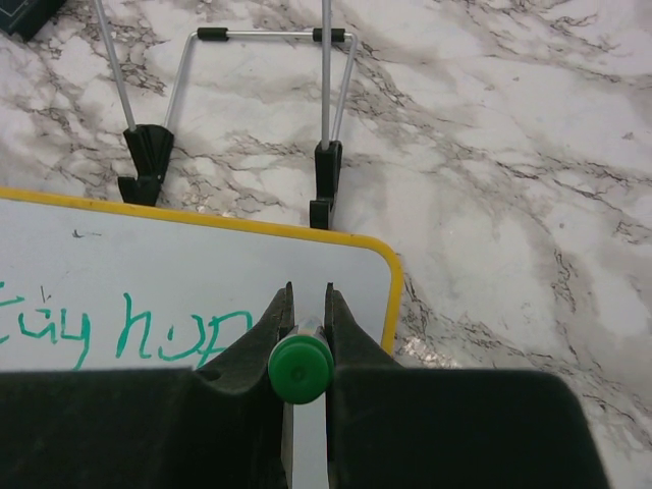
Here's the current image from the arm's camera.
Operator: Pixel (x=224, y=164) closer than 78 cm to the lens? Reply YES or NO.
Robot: YES
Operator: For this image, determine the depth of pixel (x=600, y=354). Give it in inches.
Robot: 9.8 in
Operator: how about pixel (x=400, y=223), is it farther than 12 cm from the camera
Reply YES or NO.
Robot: YES
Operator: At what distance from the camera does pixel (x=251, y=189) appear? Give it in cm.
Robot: 31.1 cm
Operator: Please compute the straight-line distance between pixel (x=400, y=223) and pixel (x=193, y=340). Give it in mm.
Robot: 160 mm
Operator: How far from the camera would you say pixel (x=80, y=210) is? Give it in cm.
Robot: 20.2 cm
